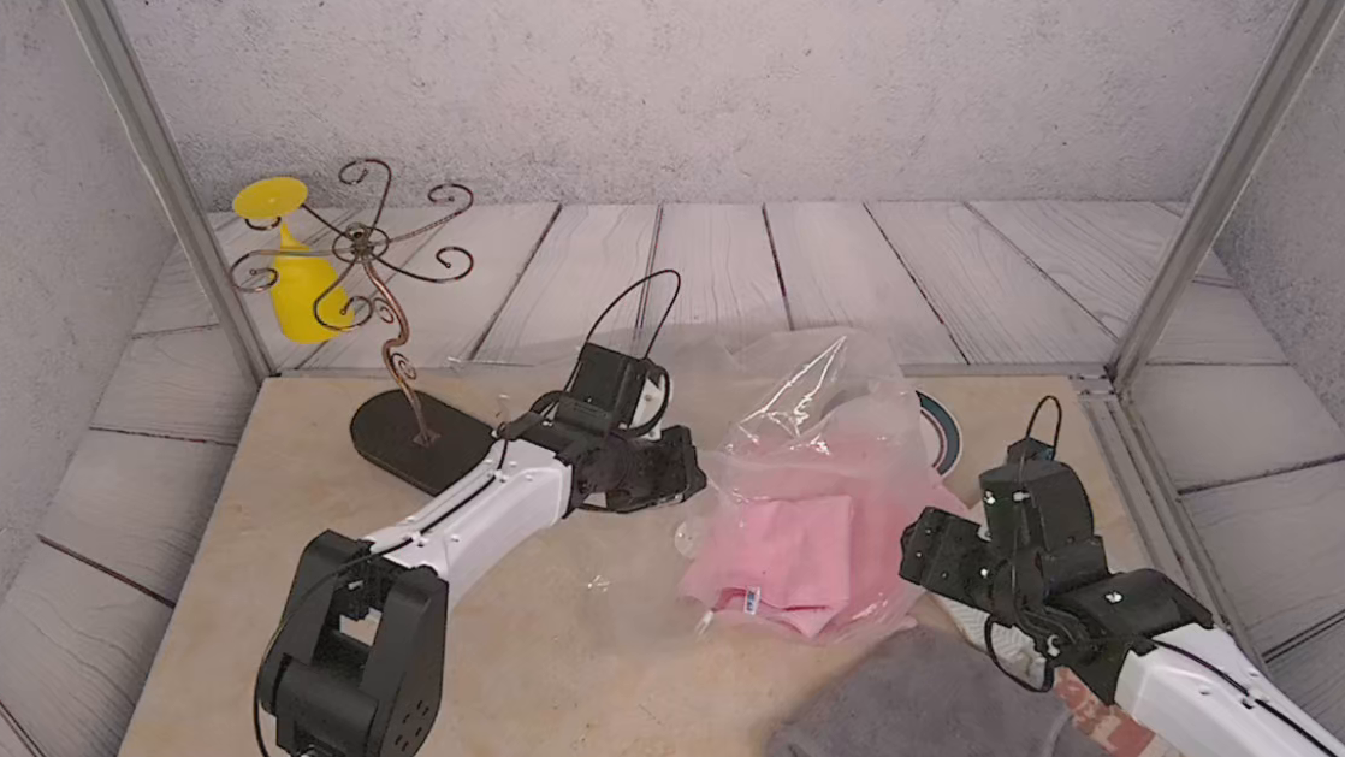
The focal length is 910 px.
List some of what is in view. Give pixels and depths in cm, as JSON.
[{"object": "brown wire jewellery stand", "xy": [363, 242], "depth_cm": 92.0}, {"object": "yellow plastic goblet", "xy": [306, 287], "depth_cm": 98.1}]
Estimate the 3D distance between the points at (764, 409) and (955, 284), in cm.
37.3
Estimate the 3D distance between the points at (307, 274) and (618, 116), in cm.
38.0
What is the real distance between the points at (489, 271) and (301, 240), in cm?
24.7
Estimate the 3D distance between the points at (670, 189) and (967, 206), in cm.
35.7
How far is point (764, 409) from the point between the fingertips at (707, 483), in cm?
10.8
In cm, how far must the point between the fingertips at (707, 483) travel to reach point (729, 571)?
12.3
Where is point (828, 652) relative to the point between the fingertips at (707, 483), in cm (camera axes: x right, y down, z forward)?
12.9, 18.0, 1.9
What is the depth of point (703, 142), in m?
1.025
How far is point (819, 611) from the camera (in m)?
0.900
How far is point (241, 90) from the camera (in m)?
0.967
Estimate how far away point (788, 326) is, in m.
1.220
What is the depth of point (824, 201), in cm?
108.3
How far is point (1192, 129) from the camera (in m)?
1.004
